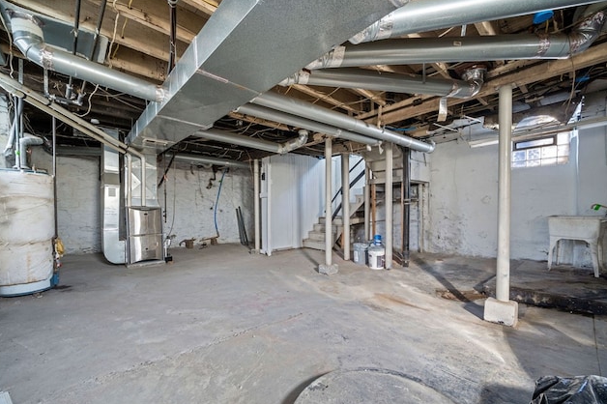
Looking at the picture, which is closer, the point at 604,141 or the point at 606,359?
the point at 606,359

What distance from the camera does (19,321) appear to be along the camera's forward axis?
2210 mm

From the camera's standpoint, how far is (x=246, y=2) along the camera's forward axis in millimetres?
1055

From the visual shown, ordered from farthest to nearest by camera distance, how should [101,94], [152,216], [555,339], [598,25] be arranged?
[152,216], [101,94], [555,339], [598,25]

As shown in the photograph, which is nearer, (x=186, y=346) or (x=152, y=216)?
(x=186, y=346)

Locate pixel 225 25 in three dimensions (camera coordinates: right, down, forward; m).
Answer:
(-0.37, -0.84, 1.22)

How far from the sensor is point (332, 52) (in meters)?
1.61

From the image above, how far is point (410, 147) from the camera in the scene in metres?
4.07

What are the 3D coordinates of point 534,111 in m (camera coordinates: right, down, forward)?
(2.86, -1.12, 3.18)

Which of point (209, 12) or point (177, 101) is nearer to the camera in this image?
point (209, 12)

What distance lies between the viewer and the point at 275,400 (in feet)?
4.45

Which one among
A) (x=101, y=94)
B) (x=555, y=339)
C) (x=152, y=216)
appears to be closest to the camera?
(x=555, y=339)

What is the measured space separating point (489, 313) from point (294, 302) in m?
1.79

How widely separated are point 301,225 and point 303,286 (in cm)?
276

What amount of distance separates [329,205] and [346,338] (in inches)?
93.6

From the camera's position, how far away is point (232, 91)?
1.81 meters

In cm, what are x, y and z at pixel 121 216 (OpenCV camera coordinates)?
(-304, 25, 426)

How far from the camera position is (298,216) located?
5.90m

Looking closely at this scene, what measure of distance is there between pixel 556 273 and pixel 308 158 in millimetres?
4704

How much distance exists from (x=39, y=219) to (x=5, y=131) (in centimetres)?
102

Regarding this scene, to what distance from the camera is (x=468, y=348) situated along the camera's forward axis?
184 centimetres

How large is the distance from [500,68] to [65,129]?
5956mm

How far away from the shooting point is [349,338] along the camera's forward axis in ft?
6.42
